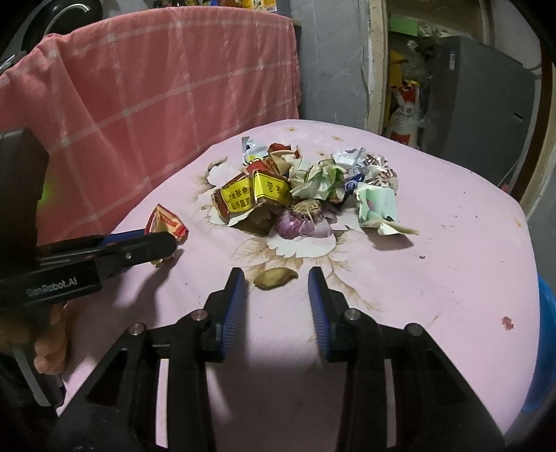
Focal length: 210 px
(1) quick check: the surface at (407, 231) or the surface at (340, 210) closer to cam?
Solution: the surface at (407, 231)
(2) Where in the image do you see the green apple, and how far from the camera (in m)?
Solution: green apple not visible
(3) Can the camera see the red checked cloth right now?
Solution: yes
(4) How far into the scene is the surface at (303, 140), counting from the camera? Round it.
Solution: about 0.27 meters
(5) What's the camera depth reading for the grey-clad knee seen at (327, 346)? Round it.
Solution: grey-clad knee not found
